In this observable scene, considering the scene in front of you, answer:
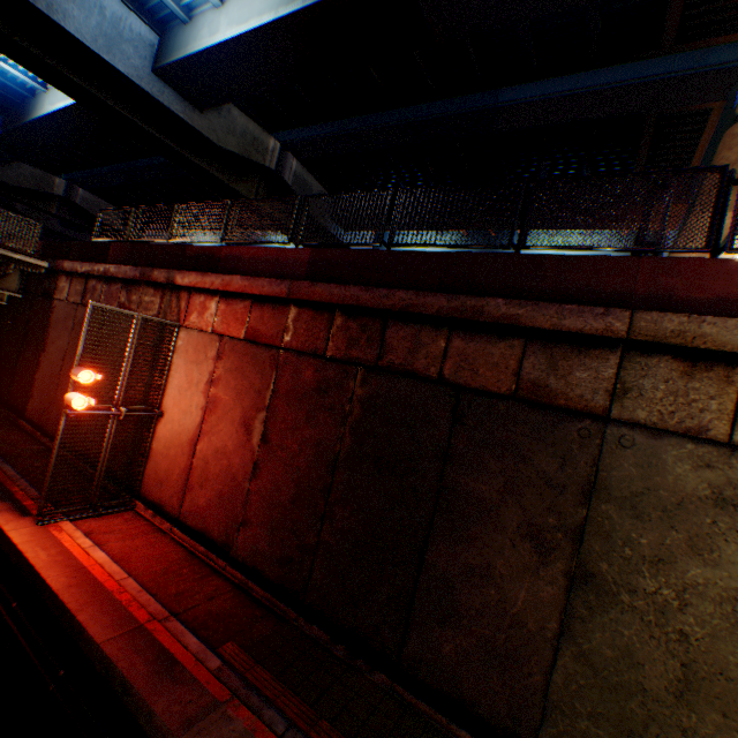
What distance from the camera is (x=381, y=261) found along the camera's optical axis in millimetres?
7246

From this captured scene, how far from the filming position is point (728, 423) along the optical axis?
14.2ft

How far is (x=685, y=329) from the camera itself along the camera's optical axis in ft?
14.8

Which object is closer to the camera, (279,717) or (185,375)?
(279,717)

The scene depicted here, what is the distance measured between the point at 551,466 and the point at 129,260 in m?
13.4

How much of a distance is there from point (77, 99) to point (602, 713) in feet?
73.2

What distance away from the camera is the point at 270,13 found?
1058 cm

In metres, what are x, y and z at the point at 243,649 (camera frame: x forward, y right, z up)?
(5.84, -1.98, -4.44)

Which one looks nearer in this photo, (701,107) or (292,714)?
(292,714)

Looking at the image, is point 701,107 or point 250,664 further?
point 701,107

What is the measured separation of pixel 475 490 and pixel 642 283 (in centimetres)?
377

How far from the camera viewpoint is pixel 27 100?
20.6 meters

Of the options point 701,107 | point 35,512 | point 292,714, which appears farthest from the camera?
point 701,107

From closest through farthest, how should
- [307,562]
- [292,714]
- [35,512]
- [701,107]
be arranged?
1. [292,714]
2. [307,562]
3. [35,512]
4. [701,107]

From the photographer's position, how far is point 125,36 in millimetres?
12781

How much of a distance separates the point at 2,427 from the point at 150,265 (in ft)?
27.4

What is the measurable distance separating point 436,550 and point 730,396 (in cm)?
435

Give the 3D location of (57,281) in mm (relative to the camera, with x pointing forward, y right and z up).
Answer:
(14180, -11986, 3346)

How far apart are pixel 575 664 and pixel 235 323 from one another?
8637mm

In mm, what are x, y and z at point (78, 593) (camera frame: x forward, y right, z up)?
(6254, -4915, -3801)

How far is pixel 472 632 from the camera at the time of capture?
541 centimetres

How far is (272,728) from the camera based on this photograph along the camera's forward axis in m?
4.74

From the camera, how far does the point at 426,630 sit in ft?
18.8
